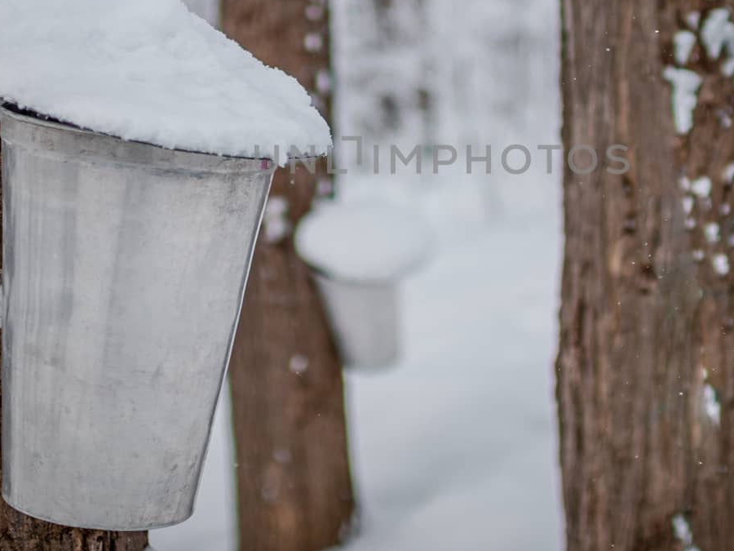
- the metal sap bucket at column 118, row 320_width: 7 inches
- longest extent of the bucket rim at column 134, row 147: 8 inches
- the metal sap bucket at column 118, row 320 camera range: 28 inches
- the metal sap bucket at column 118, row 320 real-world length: 12 inches
